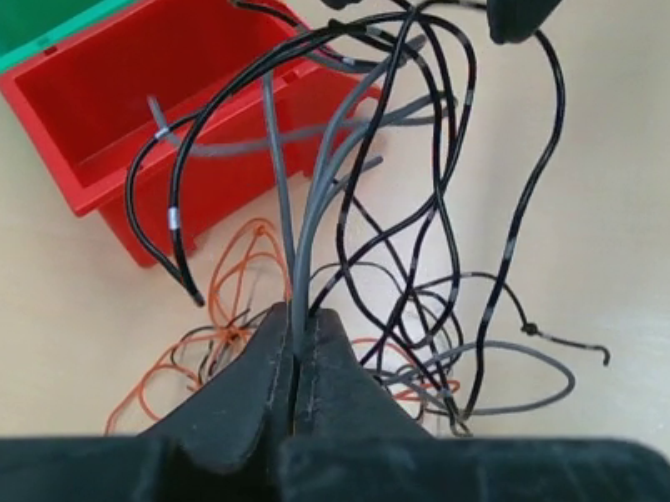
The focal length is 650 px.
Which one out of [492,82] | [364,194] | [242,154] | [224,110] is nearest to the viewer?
[224,110]

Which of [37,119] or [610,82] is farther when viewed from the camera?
[610,82]

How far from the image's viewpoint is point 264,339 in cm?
11.9

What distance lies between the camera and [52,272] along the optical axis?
1.247 feet

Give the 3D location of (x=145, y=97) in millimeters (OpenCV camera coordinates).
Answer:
(-121, -98, 413)

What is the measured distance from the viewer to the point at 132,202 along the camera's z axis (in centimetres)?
30.3

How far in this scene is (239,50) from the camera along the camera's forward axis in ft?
1.420

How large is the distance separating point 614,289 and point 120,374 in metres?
0.259

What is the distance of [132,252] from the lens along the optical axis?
1.172ft

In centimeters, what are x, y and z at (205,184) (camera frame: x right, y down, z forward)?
(-6.9, -3.6, 34.9)

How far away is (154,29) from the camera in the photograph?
0.384 m

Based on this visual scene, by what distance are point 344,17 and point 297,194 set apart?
15.7cm

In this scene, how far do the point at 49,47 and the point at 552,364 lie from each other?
31.7 cm

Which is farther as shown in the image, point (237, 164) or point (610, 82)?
point (610, 82)

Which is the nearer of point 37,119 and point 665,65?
point 37,119

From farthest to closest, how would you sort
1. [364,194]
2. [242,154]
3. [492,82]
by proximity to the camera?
1. [492,82]
2. [364,194]
3. [242,154]

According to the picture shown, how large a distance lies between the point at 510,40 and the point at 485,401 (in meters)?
0.232

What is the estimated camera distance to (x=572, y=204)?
0.361 meters

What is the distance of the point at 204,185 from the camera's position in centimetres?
34.9

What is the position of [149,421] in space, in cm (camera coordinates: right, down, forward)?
(-9.3, 8.5, 32.7)

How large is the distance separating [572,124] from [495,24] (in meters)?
0.304

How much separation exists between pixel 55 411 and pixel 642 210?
0.329 metres

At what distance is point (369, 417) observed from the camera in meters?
0.083
